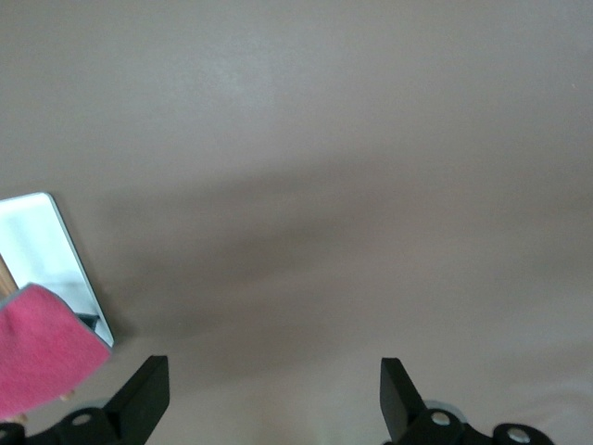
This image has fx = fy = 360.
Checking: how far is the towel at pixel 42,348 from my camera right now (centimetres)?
~39.4 centimetres
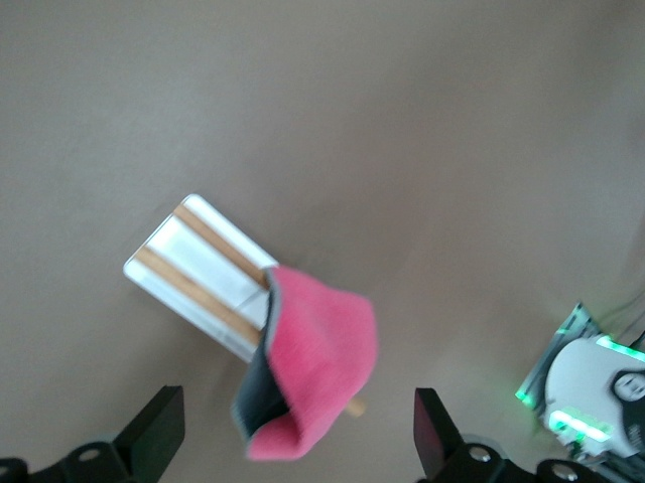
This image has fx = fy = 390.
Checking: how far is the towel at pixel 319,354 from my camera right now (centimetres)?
~30.3 centimetres
